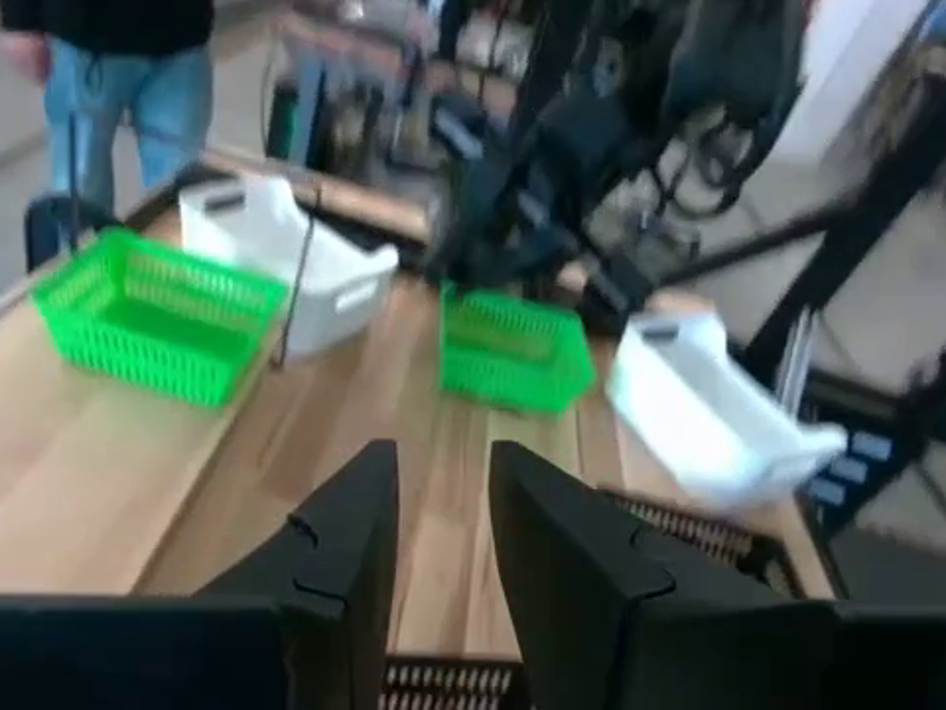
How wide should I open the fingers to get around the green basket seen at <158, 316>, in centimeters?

Around 16.5cm across.

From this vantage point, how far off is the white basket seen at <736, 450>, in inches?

Approximately 21.5in.

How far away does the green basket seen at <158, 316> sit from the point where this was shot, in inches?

Around 21.6in.

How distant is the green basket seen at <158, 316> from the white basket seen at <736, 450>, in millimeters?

They're about 510mm apart.

